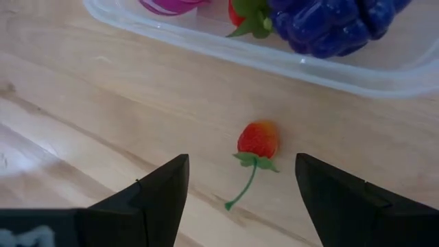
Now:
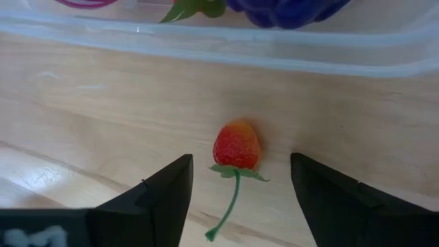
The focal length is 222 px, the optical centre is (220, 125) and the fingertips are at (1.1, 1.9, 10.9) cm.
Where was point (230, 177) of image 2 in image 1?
[248, 166]
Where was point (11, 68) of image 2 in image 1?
[70, 49]
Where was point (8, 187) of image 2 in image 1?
[36, 152]
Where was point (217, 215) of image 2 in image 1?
[228, 199]
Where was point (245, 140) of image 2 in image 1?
[267, 136]
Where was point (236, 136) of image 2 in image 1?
[260, 131]
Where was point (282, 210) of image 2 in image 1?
[287, 201]
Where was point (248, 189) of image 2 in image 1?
[260, 178]
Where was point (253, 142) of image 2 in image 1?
[273, 138]
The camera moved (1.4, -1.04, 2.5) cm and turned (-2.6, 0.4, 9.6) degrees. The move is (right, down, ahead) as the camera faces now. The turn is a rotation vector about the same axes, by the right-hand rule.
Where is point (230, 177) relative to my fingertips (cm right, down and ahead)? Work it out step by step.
Match in image 1: (248, 166)
Lens distortion: small
Without the rotation = (248, 166) rotated by (2.6, -0.4, -9.6) degrees = (252, 151)
Parallax in y = 151 - 177 = -26 px
Pixels from centre = 151 - 125 = 26 px
Depth = (focal length · move down - pixels from centre · move ahead) / parallax = (222 · (-1.04) - 26 · 2.5) / (-26) = (-230.88 - 65) / (-26) = -295.88 / (-26) = 11.4 cm
Right of the camera = (x - centre x) · depth / focal length = (230 - 220) · 11.4 / 222 = 0.5 cm
Down from the camera = (y - centre y) · depth / focal length = (177 - 125) · 11.4 / 222 = 2.7 cm
From the fingertips = (right, down, depth) - fingertips = (0.5, 2.7, 11.4) - (1.1, 1.9, 10.9) = (-0.6, 0.8, 0.5) cm
If I closed now, would that point be between the fingertips? yes
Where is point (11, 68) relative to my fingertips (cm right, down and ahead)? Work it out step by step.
Match in image 1: (70, 49)
Lens distortion: small
Without the rotation = (70, 49) rotated by (2.6, -0.4, -9.6) degrees = (54, 64)
Parallax in x = 54 - 11 = 43 px
Pixels from centre = 54 - 220 = -166 px
Depth = (focal length · move right - pixels from centre · move ahead) / parallax = (222 · 1.4 - (-166) · 2.5) / 43 = (310.8 - (-415)) / 43 = 725.8 / 43 = 16.9 cm
Right of the camera ≈ -16.1 cm
Down from the camera ≈ -4.4 cm
From the fingertips = (right, down, depth) - fingertips = (-16.1, -4.4, 16.9) - (1.1, 1.9, 10.9) = (-17.2, -6.3, 6.0) cm
If I closed now, would that point be between the fingertips? no
